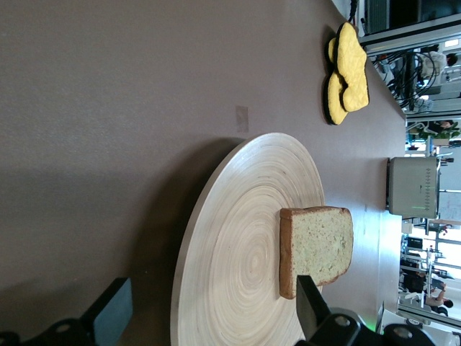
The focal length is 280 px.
Quick one: fingertip distance to the bread at [320, 241]? I need it in m.
=> 0.262 m.
From the tips of the fingers, how far forward along the approach axis is the plate at [238, 238]? I need it in m.
=> 0.131 m.
side-to-side offset of the plate at [238, 238] from fingertips
I need it in m.
=> 0.016 m right.
